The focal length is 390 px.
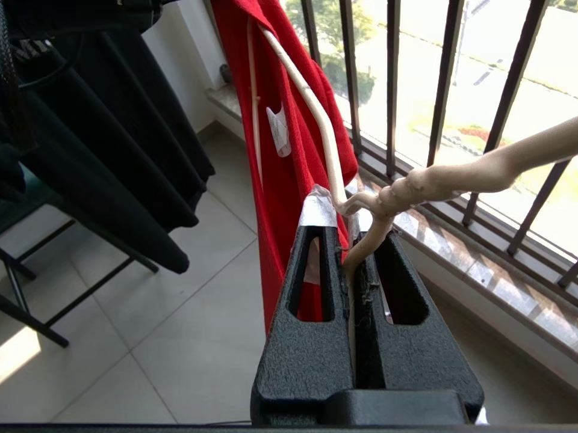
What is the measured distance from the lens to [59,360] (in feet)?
5.045

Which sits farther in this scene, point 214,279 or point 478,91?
point 214,279

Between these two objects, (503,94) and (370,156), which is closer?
(503,94)

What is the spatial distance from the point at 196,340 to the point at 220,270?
0.905 feet

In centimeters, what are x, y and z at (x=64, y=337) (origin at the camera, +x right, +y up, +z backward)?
(-89.4, -48.2, -158.1)

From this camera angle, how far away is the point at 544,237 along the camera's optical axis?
851mm

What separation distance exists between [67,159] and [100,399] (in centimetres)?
114.8

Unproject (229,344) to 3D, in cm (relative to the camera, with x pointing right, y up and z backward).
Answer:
(-20.6, -44.9, -137.0)

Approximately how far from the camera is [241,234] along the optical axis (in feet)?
5.237

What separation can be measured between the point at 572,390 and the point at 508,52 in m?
0.923

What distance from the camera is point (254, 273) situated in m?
1.485

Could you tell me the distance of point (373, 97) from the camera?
1.013 m

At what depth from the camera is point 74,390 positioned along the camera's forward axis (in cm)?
145.3

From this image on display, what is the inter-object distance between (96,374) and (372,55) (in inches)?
56.56

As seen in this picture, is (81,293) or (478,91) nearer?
(478,91)

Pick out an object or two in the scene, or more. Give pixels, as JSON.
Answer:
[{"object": "hanger", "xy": [451, 175]}]

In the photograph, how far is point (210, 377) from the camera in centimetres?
132.8

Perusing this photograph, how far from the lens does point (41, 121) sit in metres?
0.558
